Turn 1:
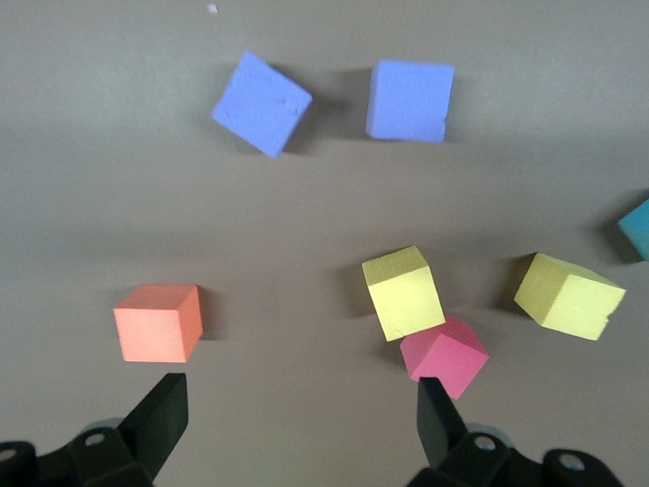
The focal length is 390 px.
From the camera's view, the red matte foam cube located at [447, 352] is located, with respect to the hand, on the right.
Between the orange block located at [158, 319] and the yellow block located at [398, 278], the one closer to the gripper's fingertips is the yellow block.
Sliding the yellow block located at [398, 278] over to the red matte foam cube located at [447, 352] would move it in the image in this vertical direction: down.
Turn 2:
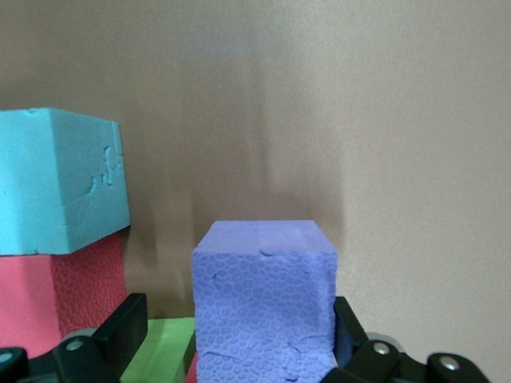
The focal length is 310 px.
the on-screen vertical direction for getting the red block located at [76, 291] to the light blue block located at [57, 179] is up
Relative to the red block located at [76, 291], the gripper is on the right.
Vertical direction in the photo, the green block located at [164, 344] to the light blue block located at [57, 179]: up.
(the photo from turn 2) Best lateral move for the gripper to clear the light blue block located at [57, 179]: right.
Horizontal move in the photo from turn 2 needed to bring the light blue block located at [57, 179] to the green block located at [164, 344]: right.
